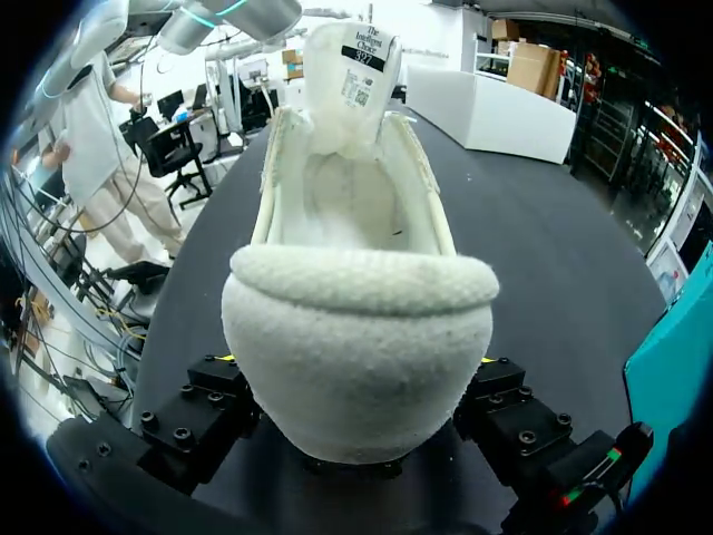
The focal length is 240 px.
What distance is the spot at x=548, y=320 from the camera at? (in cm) 13.7 centimetres.
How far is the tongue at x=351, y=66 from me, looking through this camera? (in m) 0.108 metres.
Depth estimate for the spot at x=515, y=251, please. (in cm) 18.6 centimetres.
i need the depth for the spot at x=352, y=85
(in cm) 11.8 centimetres.
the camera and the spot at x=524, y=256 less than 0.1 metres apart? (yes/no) No.
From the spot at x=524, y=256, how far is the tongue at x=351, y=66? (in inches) 8.3 inches.
